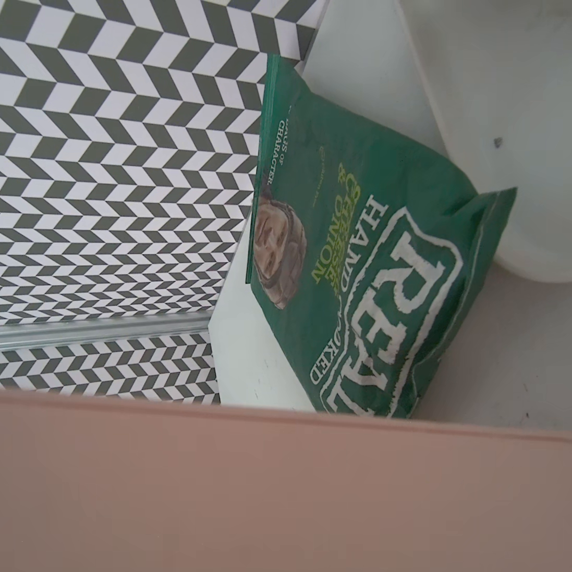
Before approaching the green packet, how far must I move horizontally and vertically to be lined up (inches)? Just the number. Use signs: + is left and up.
-2.5, 1.9
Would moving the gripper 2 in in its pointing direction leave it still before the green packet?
Yes.
